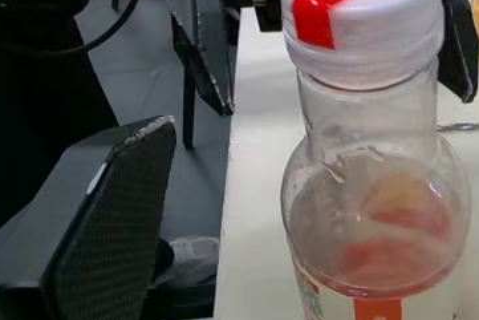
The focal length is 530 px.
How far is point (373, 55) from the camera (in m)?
0.109
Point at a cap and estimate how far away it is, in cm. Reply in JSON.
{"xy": [361, 4], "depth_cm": 10.4}
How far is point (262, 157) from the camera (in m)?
0.357
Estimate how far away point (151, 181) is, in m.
0.087
